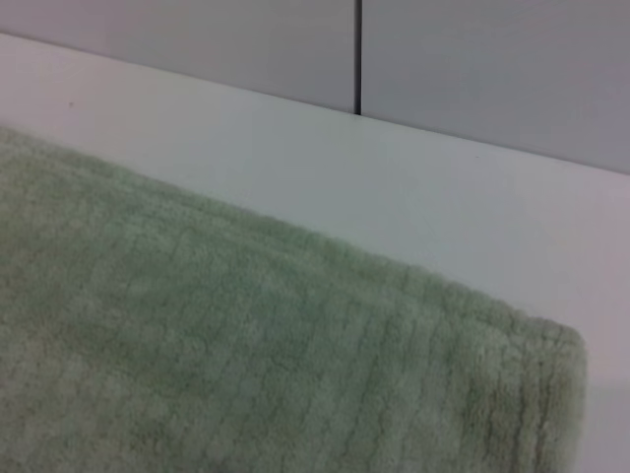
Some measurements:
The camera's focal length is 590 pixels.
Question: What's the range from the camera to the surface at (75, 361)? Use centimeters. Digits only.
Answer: 20.9

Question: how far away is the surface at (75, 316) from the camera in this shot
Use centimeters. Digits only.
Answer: 21.9

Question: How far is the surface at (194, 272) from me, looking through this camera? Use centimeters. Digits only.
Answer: 22.9

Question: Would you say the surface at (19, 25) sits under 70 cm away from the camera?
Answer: Yes

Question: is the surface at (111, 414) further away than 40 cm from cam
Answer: No

